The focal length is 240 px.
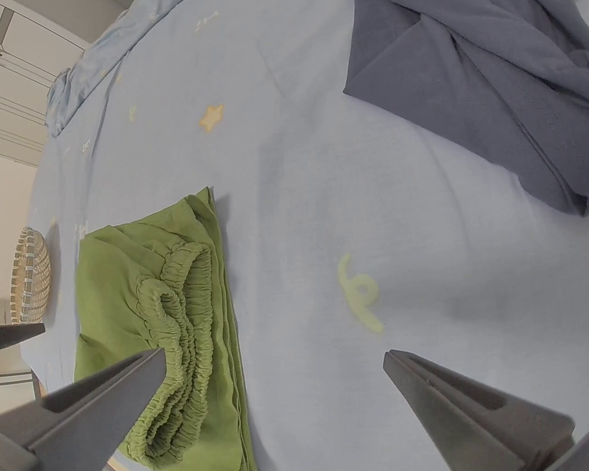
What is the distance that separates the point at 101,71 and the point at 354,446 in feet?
3.156

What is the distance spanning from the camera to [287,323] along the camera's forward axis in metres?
0.163

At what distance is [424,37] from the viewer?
140 millimetres

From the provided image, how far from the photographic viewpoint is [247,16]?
25.4 cm

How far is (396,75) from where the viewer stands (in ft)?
0.498

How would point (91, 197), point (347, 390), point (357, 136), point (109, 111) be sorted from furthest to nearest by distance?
point (109, 111) → point (91, 197) → point (357, 136) → point (347, 390)

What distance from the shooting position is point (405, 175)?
14.9 cm

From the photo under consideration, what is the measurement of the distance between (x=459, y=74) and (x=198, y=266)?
0.778 ft

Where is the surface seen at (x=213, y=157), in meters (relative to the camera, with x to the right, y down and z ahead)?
(-0.080, -0.078, 0.222)

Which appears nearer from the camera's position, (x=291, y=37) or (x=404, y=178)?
(x=404, y=178)

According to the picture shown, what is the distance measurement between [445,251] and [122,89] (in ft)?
2.022

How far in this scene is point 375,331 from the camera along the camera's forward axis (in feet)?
0.459

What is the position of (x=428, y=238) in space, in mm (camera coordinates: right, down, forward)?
(82, 2, 137)

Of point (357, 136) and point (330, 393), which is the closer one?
point (330, 393)

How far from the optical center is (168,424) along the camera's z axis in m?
0.143

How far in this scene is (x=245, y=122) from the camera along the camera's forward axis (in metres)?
0.214

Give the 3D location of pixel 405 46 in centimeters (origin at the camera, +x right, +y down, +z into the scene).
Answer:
(9.0, -14.6, 15.0)

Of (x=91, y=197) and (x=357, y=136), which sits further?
(x=91, y=197)

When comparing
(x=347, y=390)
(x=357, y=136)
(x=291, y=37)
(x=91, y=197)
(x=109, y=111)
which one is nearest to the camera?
(x=347, y=390)

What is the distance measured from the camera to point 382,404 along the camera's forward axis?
0.421ft

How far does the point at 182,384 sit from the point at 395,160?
0.225 metres

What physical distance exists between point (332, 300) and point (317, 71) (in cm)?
19.3

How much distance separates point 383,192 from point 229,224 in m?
0.124
